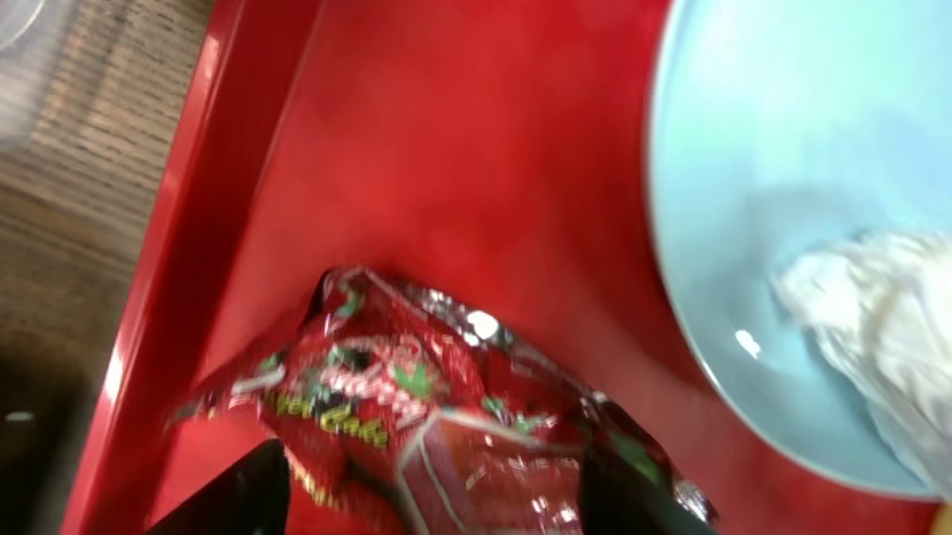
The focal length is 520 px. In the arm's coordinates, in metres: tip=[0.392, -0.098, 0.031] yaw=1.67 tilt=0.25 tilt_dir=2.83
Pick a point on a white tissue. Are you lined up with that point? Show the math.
White tissue: at (864, 289)
Going straight down, the gripper lands at: (425, 418)
Offset right in the picture: about 0.095 m
Offset up in the picture: about 0.029 m
Picture right, in the arm's axes = (cos(yaw), sin(yaw)) = (cos(1.67), sin(1.67)) = (-0.099, 0.995)
Picture up, in the arm's axes = (-sin(yaw), cos(yaw)) = (-0.995, -0.099)
Move = offset right * picture right + offset up * picture up = 0.095 * (-0.099, 0.995) + 0.029 * (-0.995, -0.099) = (-0.038, 0.092) m
Goal = tip + move = (0.392, -0.098) + (-0.038, 0.092) = (0.354, -0.006) m
Length of the move = sqrt((-0.038)^2 + 0.092^2) = 0.100 m
Lined up (within 0.02 m)? 0.100 >= 0.02, so no
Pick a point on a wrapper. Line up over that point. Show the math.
Wrapper: at (434, 424)
Going straight down, the gripper lands at: (425, 418)
Offset right in the picture: about 0.002 m
Offset up in the picture: about -0.001 m
Picture right, in the arm's axes = (cos(yaw), sin(yaw)) = (cos(1.67), sin(1.67)) = (-0.099, 0.995)
Picture up, in the arm's axes = (-sin(yaw), cos(yaw)) = (-0.995, -0.099)
Move = offset right * picture right + offset up * picture up = 0.002 * (-0.099, 0.995) + (-0.001) * (-0.995, -0.099) = (0.001, 0.002) m
Goal = tip + move = (0.392, -0.098) + (0.001, 0.002) = (0.393, -0.096) m
Length of the move = sqrt(0.001^2 + 0.002^2) = 0.002 m
Lined up already (within 0.02 m)? 0.002 < 0.02, so yes
